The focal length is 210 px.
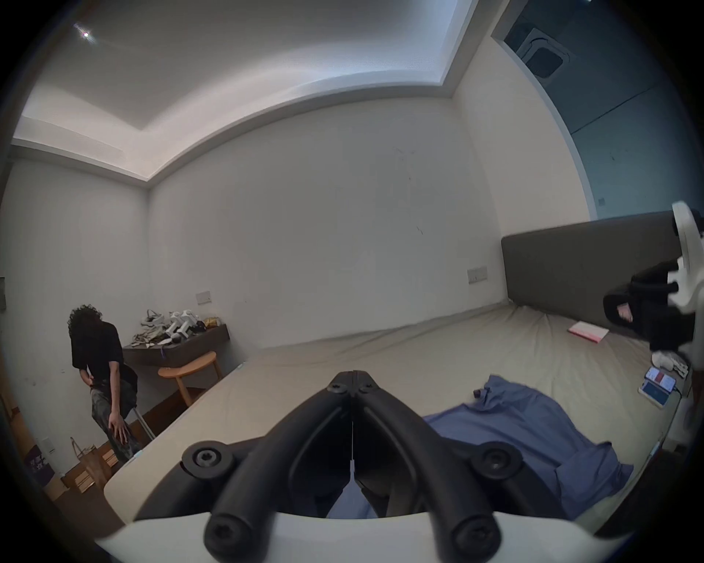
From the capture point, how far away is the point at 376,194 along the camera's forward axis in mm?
1377

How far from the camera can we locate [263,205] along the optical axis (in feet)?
4.659

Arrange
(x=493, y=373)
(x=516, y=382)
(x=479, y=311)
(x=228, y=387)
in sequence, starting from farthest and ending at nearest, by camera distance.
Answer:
(x=479, y=311)
(x=228, y=387)
(x=493, y=373)
(x=516, y=382)

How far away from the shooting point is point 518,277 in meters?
1.178

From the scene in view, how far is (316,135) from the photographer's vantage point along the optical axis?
4.467 feet

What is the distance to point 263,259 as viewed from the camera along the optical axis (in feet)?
4.754

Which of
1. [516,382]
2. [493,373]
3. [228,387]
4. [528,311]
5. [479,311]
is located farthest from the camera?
[479,311]

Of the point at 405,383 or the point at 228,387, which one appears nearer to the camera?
the point at 405,383

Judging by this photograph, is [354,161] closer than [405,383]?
No

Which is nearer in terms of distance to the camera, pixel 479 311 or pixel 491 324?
pixel 491 324

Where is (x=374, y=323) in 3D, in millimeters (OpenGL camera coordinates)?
(153, -292, -1445)

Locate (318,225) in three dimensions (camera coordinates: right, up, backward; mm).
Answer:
(-235, 396, -1412)

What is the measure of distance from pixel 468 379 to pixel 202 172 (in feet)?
7.917

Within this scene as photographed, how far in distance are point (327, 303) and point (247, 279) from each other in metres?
0.650

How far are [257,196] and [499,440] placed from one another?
6.158 feet

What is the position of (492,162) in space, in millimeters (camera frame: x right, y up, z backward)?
(1062, 905, -1171)

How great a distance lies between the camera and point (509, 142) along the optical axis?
91.5cm

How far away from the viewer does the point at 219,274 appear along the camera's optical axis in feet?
4.848

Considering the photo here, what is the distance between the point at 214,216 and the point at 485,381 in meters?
2.056

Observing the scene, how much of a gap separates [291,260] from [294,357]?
67.1 centimetres

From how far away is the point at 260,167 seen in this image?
1.401m

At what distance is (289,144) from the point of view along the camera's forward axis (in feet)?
4.515

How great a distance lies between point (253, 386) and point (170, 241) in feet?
5.454
